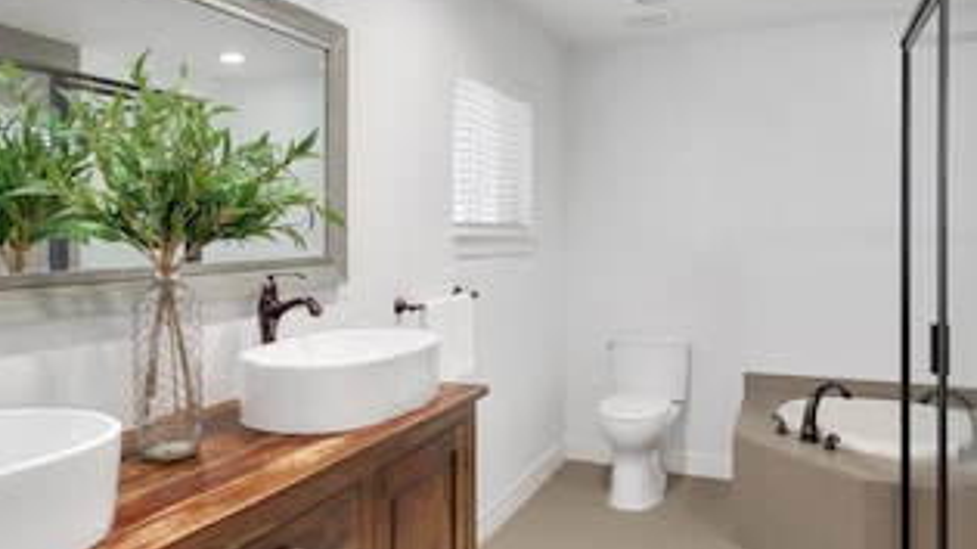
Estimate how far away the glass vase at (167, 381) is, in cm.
143.8
